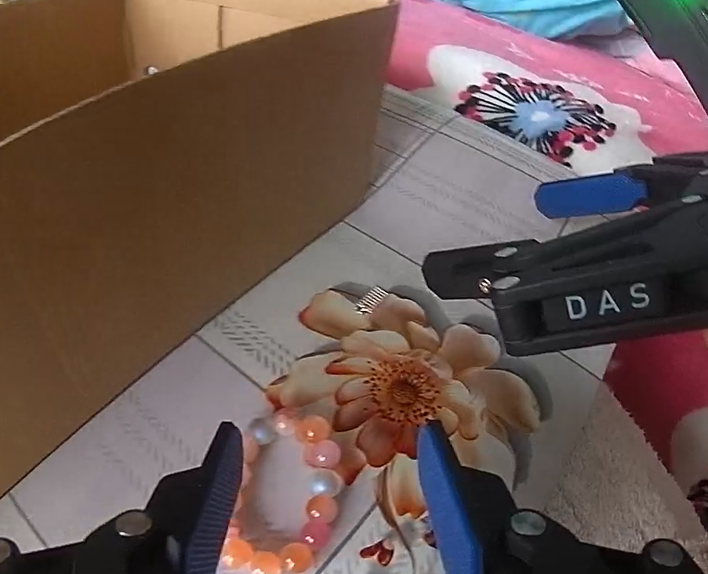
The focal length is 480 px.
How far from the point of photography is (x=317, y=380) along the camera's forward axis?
0.178 meters

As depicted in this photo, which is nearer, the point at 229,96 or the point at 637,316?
the point at 637,316

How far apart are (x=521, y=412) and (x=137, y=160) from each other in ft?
0.531

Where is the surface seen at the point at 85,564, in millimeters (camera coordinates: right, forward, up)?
(-42, 58, -44)

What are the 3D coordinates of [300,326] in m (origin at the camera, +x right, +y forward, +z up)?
(-0.022, 0.194, -0.016)

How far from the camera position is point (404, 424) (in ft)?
0.557

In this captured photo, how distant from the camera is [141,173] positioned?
0.115 m

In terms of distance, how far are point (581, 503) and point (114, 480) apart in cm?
20.4

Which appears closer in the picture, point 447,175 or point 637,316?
point 637,316

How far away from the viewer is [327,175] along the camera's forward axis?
0.204 m

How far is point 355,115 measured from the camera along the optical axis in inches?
7.62

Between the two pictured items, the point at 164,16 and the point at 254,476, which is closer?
the point at 254,476

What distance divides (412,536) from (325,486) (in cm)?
3.3

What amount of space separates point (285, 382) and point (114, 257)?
0.080m

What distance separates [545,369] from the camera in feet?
0.639

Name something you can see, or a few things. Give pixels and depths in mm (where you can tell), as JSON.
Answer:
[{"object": "tablecloth", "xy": [141, 436], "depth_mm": 151}, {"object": "large printed peach flower", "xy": [406, 380], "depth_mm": 183}, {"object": "open cardboard box", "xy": [38, 255], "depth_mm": 99}, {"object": "bead bracelet", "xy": [286, 495]}]

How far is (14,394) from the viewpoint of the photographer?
0.111m

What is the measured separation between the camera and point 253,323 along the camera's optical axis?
0.192m
